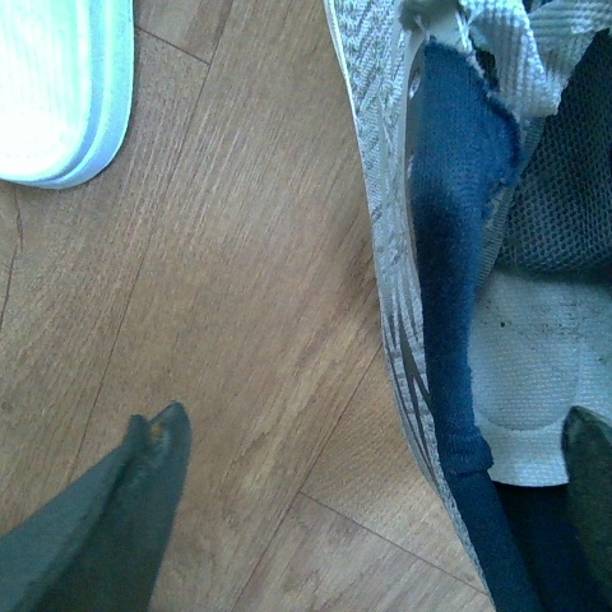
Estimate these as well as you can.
Q: Given the wrist camera frame, should the end effector be moved up or down to point directly at the white slipper?
A: up B: down
A: A: up
Q: Tell me how much farther the gripper must advance to line up with the white slipper.
A: 12.4 centimetres B: 6.8 centimetres
A: A: 12.4 centimetres
Q: Does the ray from the fingers go within 3 centimetres of the sneaker at pixel <585, 318>?
A: No B: Yes
A: A: No
Q: Compute the distance along the gripper's forward axis from the finger tips to the sneaker at pixel <585, 318>.
A: 3.6 centimetres B: 9.2 centimetres C: 14.7 centimetres D: 5.7 centimetres
A: A: 3.6 centimetres
Q: The white slipper - right of the hand or not?
A: No B: Yes
A: A: No
